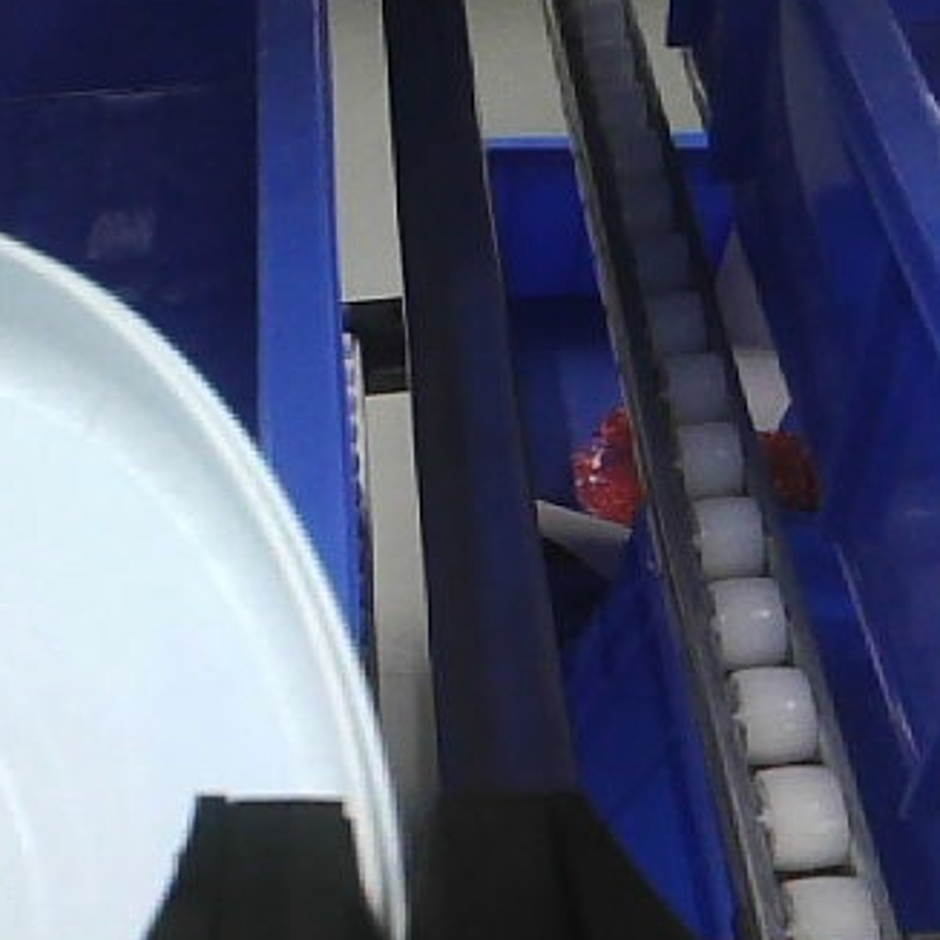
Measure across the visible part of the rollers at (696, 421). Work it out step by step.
True span ≈ 4.0 cm
Edge pixels: (639, 437), (747, 407)
Span in the image = sqrt((747 - 639)^2 + (437 - 407)^2) = 112 px
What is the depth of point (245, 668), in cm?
15.3
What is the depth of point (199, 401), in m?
0.144
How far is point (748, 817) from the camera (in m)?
0.423
